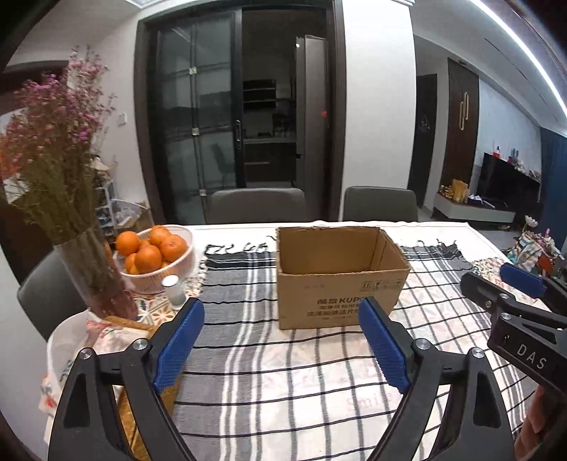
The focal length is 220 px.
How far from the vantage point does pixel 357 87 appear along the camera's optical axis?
1.182m

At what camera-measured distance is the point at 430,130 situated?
231.1 centimetres

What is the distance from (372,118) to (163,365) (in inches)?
67.08

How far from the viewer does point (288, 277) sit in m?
0.329

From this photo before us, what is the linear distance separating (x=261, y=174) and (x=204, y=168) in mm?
1945

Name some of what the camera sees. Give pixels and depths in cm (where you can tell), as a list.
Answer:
- plaid cloth (248,358): 35.2 cm
- cardboard box (338,280): 33.2 cm
- silver cap (174,289): 42.1 cm
- tabletop (475,245)

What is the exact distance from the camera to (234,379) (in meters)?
0.314

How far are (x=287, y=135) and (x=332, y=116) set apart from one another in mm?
2087

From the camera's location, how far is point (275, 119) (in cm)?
327.2

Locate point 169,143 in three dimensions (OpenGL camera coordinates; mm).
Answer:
(-894, 778, -1453)

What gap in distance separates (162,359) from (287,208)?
761 millimetres

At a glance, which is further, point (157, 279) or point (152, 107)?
point (152, 107)

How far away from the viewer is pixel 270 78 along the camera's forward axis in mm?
2719

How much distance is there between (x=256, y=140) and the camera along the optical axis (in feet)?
10.386

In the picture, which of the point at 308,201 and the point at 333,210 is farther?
the point at 308,201

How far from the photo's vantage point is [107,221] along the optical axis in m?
1.384

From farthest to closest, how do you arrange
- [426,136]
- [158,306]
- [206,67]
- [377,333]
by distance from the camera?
1. [426,136]
2. [206,67]
3. [158,306]
4. [377,333]

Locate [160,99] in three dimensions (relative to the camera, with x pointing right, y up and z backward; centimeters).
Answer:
(-94.8, 111.1, -124.2)
